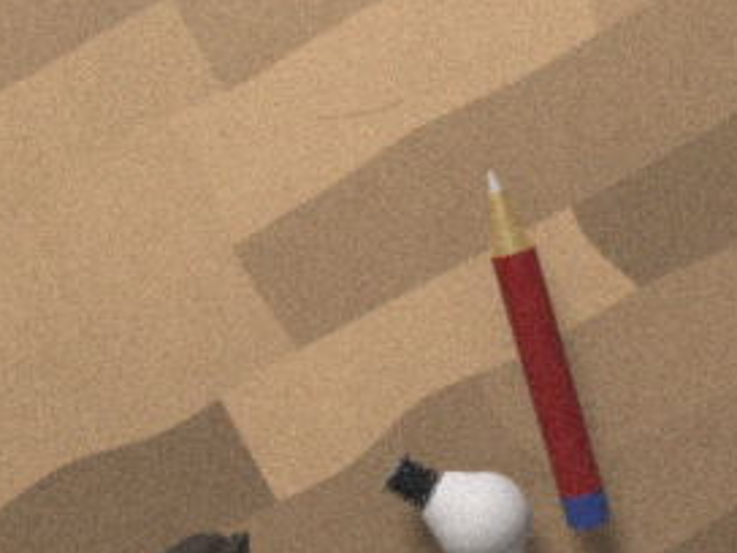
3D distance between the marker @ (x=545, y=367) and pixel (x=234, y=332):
3.2 inches
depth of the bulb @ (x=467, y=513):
10.3 inches
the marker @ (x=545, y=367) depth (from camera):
10.4 inches
